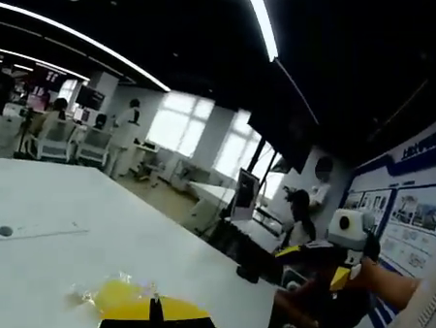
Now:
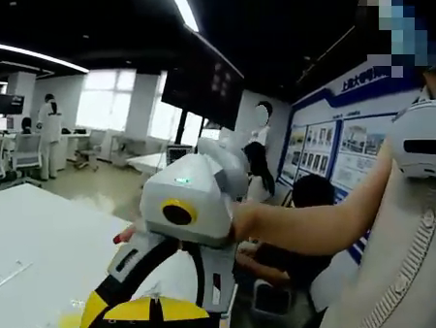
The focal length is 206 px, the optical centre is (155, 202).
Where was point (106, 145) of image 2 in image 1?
[170, 165]
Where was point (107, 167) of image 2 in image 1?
[165, 187]
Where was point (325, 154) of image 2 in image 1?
[374, 222]
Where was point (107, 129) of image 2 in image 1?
[175, 151]
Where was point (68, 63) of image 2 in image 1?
[151, 77]
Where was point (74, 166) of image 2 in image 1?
[134, 177]
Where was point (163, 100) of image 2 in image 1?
[249, 123]
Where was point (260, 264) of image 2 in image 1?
[294, 308]
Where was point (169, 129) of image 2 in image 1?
[233, 167]
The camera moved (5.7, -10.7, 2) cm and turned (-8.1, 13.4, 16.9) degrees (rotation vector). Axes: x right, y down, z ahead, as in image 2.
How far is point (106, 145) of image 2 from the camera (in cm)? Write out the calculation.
Same point in image 1: (170, 165)
Lens distortion: small
Without the rotation = (170, 165) rotated by (8.1, -13.4, -16.9) degrees = (105, 138)
Parallax in y = 138 - 145 = -7 px, too small to triangulate
Estimated depth: about 502.5 cm
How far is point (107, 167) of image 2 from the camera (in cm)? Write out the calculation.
Same point in image 1: (165, 187)
Lens distortion: small
Without the rotation = (165, 187) rotated by (8.1, -13.4, -16.9) degrees = (107, 162)
Parallax in y = 162 - 167 = -5 px, too small to triangulate
Estimated depth: about 508.8 cm
